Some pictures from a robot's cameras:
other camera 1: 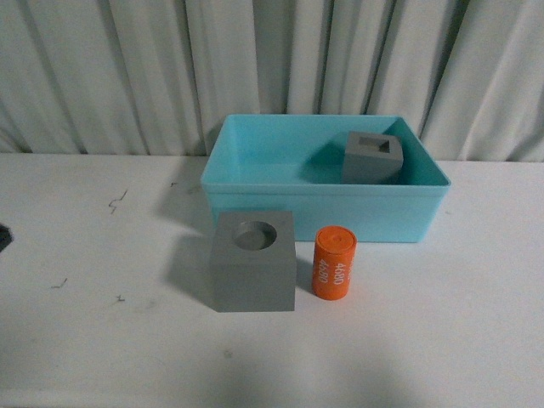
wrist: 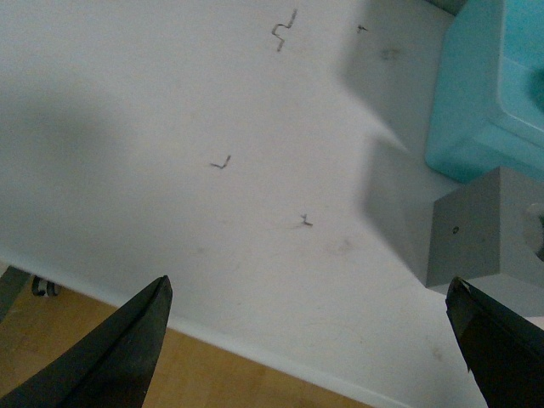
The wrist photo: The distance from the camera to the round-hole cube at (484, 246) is 24.9 cm.
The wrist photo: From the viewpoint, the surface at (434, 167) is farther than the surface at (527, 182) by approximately 8.2 cm.
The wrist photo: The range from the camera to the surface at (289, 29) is 37.5 cm.
